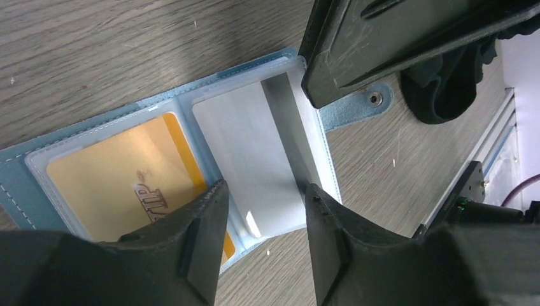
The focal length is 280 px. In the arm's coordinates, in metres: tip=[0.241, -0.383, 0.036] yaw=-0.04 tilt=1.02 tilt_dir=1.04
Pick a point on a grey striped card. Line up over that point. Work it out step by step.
Grey striped card: pixel (248, 153)
Spot straight below the gripper: (259, 186)
Offset right in the picture ≈ -0.007 m
Offset up in the picture ≈ 0.019 m
Picture right, in the arm's axes = (cos(yaw), sin(yaw)) = (cos(-0.04), sin(-0.04)) = (0.999, -0.040)
Picture up, in the arm's axes = (-sin(yaw), cos(yaw)) = (0.040, 0.999)
Move = offset right · picture right + offset up · picture up = -0.007 · (0.999, -0.040) + 0.019 · (0.040, 0.999) = (-0.006, 0.019) m
Target = tip + move = (0.241, -0.383) + (-0.006, 0.019) = (0.235, -0.364) m
Distance to move = √((-0.006)² + 0.019²) = 0.01992 m
Lined up before moving (within 0.02 m)? 0.01992 < 0.02, so yes
